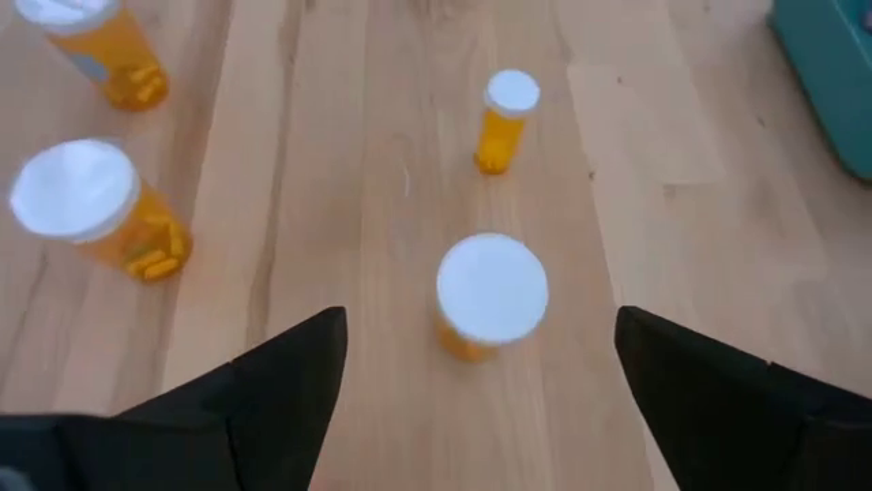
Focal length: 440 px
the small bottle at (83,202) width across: 4.3 cm
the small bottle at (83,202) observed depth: 17.5 cm
